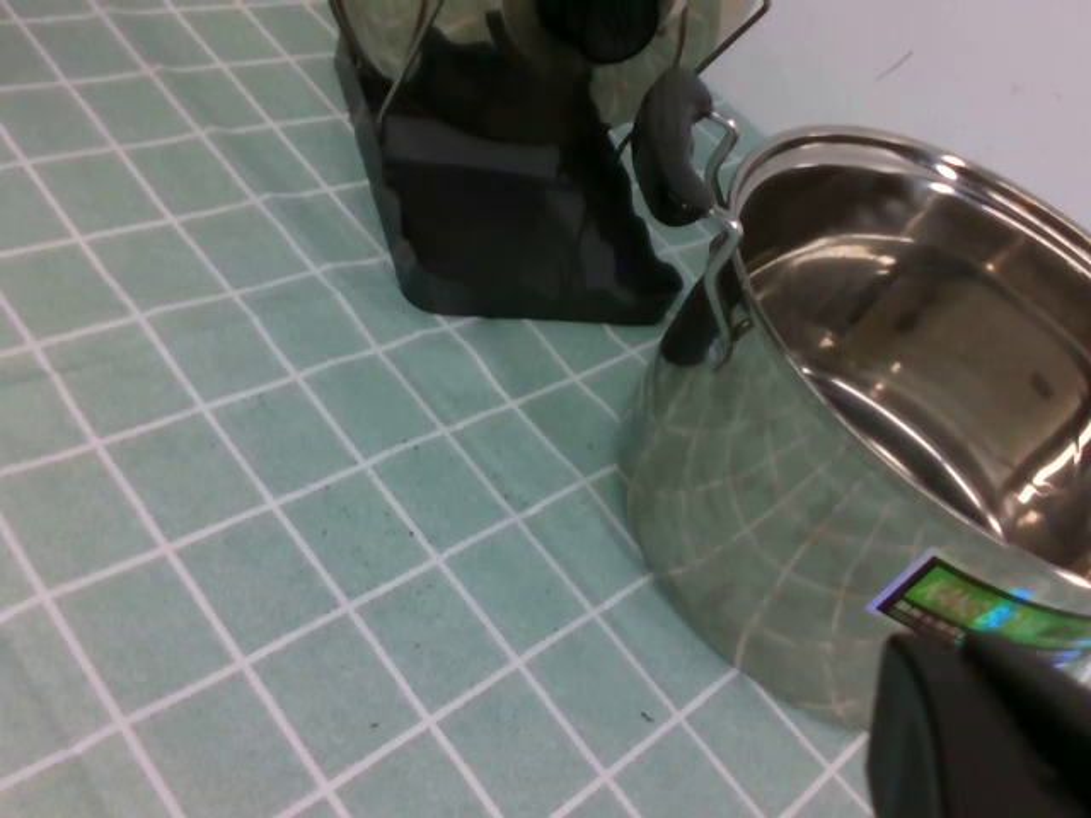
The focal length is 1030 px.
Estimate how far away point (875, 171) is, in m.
0.44
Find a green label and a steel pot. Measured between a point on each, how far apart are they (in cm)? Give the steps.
Green label: pixel (938, 600), depth ~ 32.8 cm
Steel pot: pixel (778, 501), depth ~ 34.3 cm
Offset across the image ~ 5.5 cm
Depth offset = 34.3 - 32.8 = 1.5 cm
Straight-line distance = sqrt(offset across the image**2 + depth offset**2) = sqrt(5.5**2 + 1.5**2) = 5.7 cm
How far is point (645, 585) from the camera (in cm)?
40.3
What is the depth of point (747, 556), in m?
0.36
